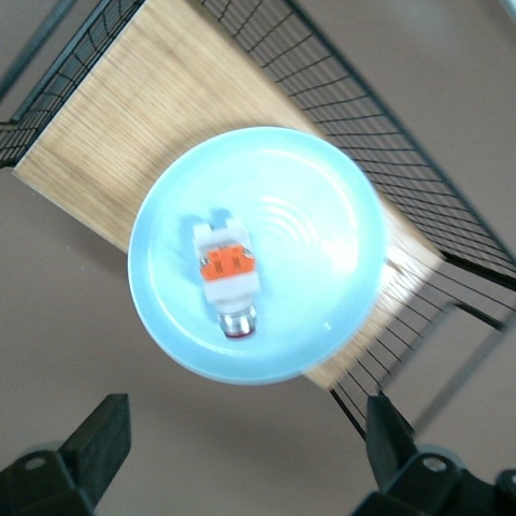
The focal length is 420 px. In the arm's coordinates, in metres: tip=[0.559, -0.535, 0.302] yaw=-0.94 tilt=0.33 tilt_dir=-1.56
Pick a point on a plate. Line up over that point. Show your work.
Plate: at (307, 206)
Going straight down, the gripper lands at: (204, 294)
Offset right in the picture: about 0.079 m
Offset up in the picture: about 0.060 m
Picture right, in the arm's axes = (cos(yaw), sin(yaw)) = (cos(-0.94), sin(-0.94)) = (0.590, -0.808)
Picture up, in the arm's axes = (-sin(yaw), cos(yaw)) = (0.808, 0.590)
Move = offset right * picture right + offset up * picture up = 0.079 * (0.590, -0.808) + 0.060 * (0.808, 0.590) = (0.095, -0.028) m
Goal = tip + move = (0.559, -0.535) + (0.095, -0.028) = (0.654, -0.563) m
Length of the move = sqrt(0.095^2 + (-0.028)^2) = 0.099 m
Lined up already (within 0.02 m)? 0.099 >= 0.02, so no
